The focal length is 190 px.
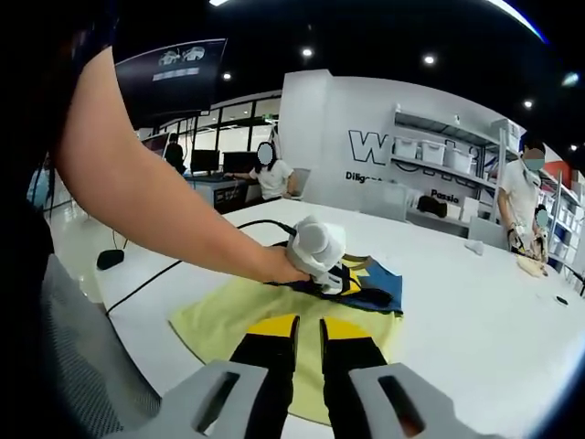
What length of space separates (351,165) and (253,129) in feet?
7.237

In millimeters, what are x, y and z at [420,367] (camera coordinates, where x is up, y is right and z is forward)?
(-208, 175, 194)

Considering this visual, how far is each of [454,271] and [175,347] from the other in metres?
0.756

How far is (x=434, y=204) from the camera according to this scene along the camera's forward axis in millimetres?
1792

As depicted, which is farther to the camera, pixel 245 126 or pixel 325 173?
pixel 245 126

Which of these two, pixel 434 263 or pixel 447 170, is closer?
pixel 434 263

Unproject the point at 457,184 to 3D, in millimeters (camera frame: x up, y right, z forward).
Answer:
(640, 2190, 2050)

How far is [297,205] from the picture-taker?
1159mm

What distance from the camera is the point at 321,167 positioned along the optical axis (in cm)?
276.2

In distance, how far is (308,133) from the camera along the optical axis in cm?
248.8

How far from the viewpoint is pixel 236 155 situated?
11.245 ft

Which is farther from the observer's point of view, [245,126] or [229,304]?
[245,126]

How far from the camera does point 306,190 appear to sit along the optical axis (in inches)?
115.42

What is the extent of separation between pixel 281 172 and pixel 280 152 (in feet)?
2.148

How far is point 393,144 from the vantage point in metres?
1.831

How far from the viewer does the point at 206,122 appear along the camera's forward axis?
12.561 feet

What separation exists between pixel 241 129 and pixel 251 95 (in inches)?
31.31

